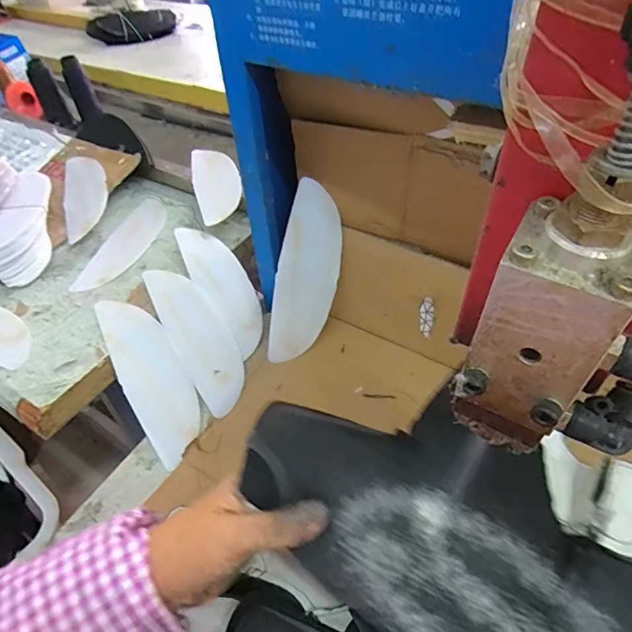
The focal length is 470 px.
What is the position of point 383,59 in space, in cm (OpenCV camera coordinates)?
(4.9, -18.8, 34.2)

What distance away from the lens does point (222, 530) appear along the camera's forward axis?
272mm

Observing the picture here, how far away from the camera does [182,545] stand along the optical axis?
0.884ft

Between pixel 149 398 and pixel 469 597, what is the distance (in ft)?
1.301

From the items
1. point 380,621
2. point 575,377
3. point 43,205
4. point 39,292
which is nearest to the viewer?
point 575,377

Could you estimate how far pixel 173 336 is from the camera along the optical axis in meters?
0.571

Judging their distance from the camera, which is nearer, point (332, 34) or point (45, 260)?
point (332, 34)

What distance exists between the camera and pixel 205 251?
65.8 centimetres

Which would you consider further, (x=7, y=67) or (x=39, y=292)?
(x=7, y=67)

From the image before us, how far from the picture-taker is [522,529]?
1.298ft

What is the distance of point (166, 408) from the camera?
537 millimetres

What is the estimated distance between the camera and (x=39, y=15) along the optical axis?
110.8 cm

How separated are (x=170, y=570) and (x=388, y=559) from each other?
0.124 meters

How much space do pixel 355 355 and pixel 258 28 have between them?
1.203 feet

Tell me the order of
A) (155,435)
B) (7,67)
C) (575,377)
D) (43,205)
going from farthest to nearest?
(7,67) > (43,205) > (155,435) > (575,377)

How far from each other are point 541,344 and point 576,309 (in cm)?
1.7

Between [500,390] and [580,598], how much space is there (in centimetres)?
19.1

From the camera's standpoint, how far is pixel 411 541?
0.273 meters

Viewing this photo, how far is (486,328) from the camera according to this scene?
14.3 centimetres

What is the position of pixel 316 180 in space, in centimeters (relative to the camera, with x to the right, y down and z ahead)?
(0.1, -15.5, 53.6)

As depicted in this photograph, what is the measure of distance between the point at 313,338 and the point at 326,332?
0.078 ft

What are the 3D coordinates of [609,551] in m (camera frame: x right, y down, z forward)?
(0.170, 0.136, 0.270)

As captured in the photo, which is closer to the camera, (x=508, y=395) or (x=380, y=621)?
(x=508, y=395)
